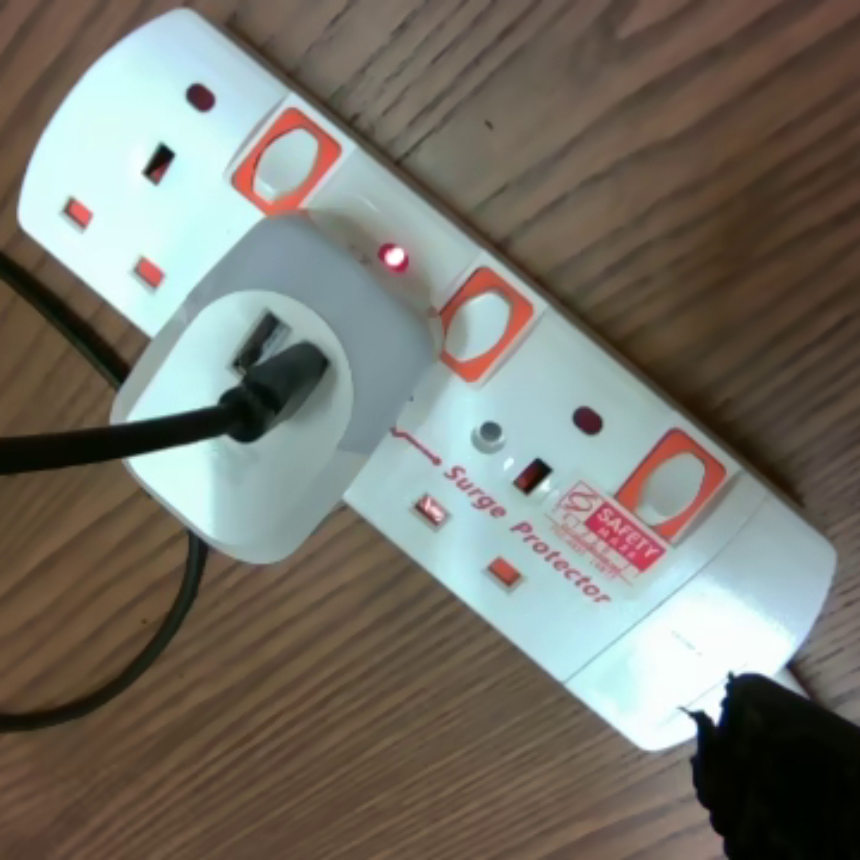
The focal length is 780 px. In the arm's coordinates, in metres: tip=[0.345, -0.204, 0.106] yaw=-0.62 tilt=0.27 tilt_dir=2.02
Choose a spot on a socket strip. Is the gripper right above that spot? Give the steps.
Socket strip: at (545, 481)
Going straight down, the gripper lands at: (436, 469)
Error right in the image ≈ 0.024 m
Error up in the image ≈ 0.000 m
Image right, in the arm's axes = (cos(yaw), sin(yaw)) = (cos(-0.62), sin(-0.62)) = (0.814, -0.581)
Image up, in the arm's axes = (-sin(yaw), cos(yaw)) = (0.581, 0.814)
Move = error right × image right + error up × image up = 0.024 × (0.814, -0.581) + 0.000 × (0.581, 0.814) = (0.020, -0.014) m
Goal = tip + move = (0.345, -0.204) + (0.020, -0.014) = (0.365, -0.218) m
Length of the move = √(0.020² + (-0.014)²) = 0.024 m
Lined up (within 0.02 m)? 0.024 ≥ 0.02, so no
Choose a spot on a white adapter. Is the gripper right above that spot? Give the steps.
White adapter: at (285, 295)
Going straight down, the gripper lands at: (436, 469)
Error right in the image ≈ -0.025 m
Error up in the image ≈ 0.042 m
Image right, in the arm's axes = (cos(yaw), sin(yaw)) = (cos(-0.62), sin(-0.62)) = (0.814, -0.581)
Image up, in the arm's axes = (-sin(yaw), cos(yaw)) = (0.581, 0.814)
Move = error right × image right + error up × image up = -0.025 × (0.814, -0.581) + 0.042 × (0.581, 0.814) = (0.004, 0.049) m
Goal = tip + move = (0.345, -0.204) + (0.004, 0.049) = (0.349, -0.155) m
Length of the move = √(0.004² + 0.049²) = 0.049 m
Lined up (within 0.02 m)? 0.049 ≥ 0.02, so no
